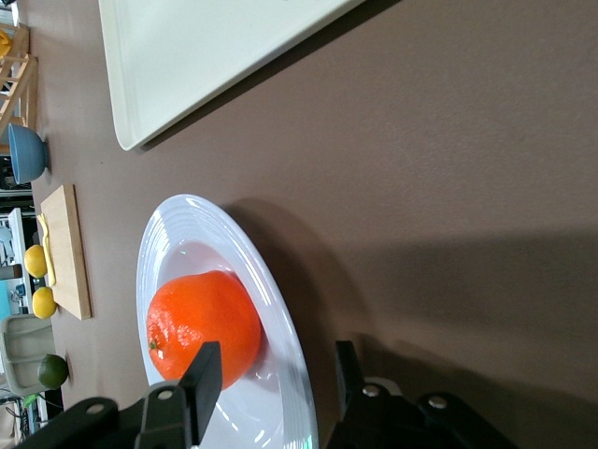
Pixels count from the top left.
Query: Depth estimate for pixel (522, 297), please. In cm, please.
Result: 12.0 cm
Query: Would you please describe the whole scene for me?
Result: The photo looks across a brownish-grey surface, with the view turned on its side and a black gripper at the edge. A bright orange fruit sits on a round white dish near the gripper, and part of a white tray-like object is also in view. In the background there are yellow fruits, a dark green fruit, a wooden board, a blue bowl and a wooden rack.
Query: Which one is more in the foreground, pixel (378, 340) or the plate @ (187, 234)?
Result: pixel (378, 340)
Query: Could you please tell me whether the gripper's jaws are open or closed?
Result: They are open.
Query: Can you tell me whether pixel (488, 355) or pixel (571, 238) is closer to the camera?
Result: pixel (571, 238)
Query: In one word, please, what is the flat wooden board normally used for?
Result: Cutting
